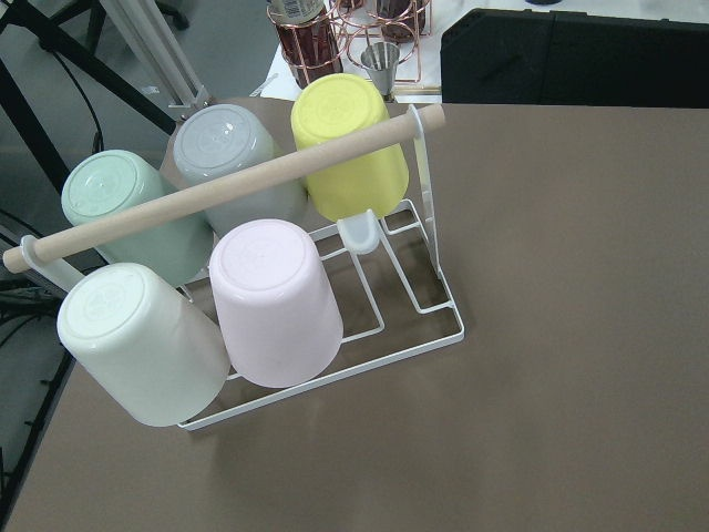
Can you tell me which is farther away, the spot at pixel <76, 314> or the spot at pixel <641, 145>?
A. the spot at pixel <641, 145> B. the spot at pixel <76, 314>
A
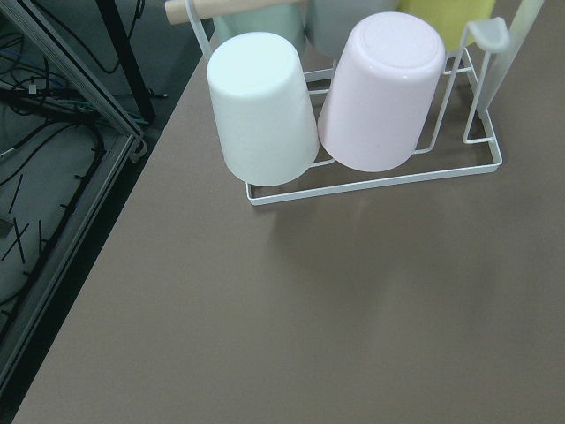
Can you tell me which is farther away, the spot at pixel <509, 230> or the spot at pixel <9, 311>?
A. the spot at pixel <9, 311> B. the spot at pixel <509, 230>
A
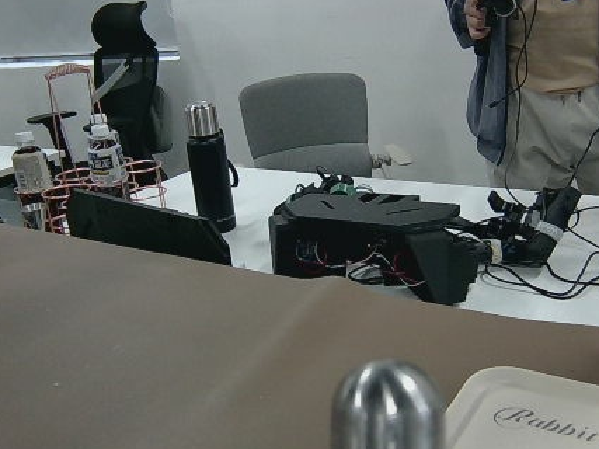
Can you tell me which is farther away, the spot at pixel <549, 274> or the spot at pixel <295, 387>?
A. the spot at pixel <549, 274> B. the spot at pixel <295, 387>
A
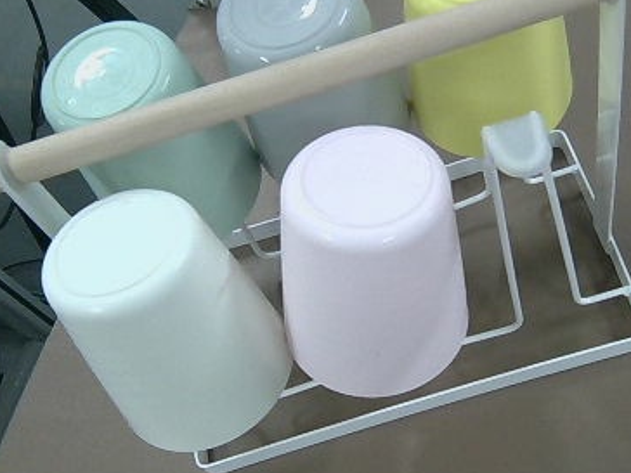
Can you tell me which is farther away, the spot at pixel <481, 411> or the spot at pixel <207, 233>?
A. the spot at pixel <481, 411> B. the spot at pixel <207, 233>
A
